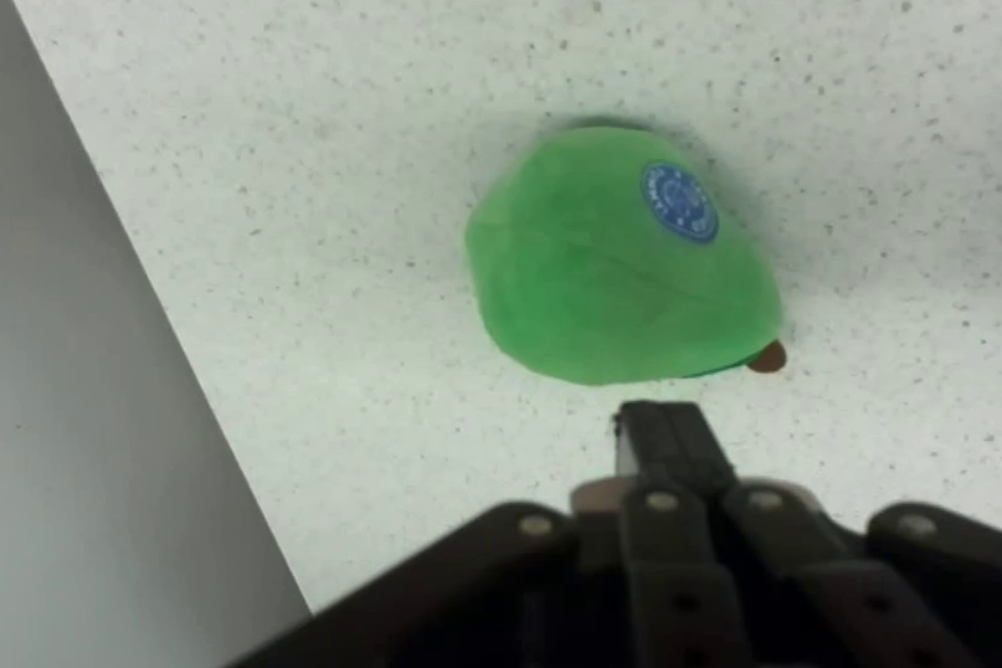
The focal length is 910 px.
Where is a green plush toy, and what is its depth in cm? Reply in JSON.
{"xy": [625, 283], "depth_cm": 20.5}
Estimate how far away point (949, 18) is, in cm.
19.9
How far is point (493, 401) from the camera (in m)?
0.331
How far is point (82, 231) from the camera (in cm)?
40.2
